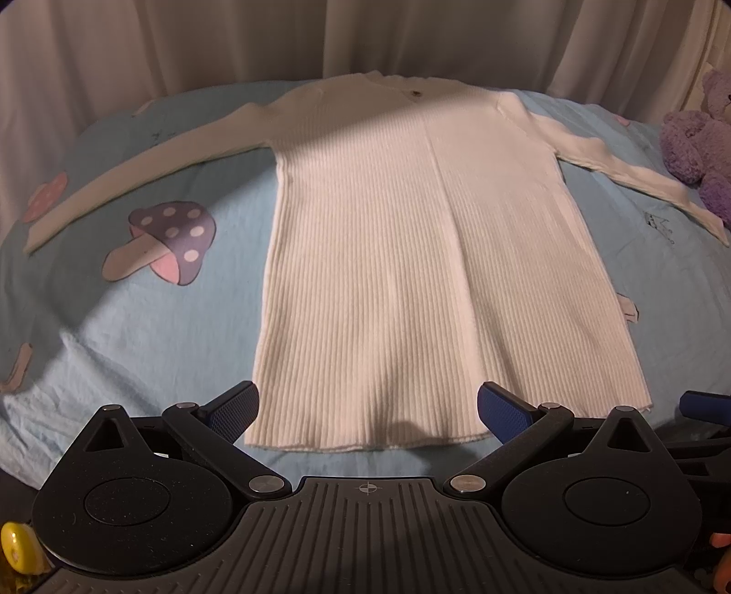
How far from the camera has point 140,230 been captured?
32.6 cm

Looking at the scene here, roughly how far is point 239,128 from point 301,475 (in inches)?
16.96

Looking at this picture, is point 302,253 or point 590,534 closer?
point 590,534

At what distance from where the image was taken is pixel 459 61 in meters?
0.57

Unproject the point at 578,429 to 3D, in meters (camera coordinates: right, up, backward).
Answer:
(0.062, -0.038, -0.081)

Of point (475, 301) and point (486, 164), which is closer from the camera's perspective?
point (475, 301)

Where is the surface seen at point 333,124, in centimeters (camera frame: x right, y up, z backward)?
(-4.0, 22.3, -40.4)

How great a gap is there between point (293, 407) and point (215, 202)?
0.26m

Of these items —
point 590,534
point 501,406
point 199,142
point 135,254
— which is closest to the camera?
point 590,534

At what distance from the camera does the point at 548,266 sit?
266 millimetres

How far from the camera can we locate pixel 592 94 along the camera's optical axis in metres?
0.57

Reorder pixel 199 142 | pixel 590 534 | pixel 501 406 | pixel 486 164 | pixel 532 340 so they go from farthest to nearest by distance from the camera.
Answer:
pixel 199 142 > pixel 486 164 > pixel 532 340 > pixel 501 406 > pixel 590 534

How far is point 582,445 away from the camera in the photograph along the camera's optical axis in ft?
0.27

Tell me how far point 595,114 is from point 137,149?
82.4 cm

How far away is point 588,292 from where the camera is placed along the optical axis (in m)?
0.25

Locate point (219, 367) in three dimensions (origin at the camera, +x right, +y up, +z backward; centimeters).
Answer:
(-10.9, -5.2, -23.7)

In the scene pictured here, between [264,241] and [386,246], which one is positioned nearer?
[386,246]

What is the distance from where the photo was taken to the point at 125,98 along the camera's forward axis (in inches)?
20.66

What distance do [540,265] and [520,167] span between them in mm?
152

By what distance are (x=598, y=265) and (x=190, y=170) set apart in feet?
1.55

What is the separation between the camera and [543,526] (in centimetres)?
4.5

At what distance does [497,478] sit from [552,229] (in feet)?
0.98

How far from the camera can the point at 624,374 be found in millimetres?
207
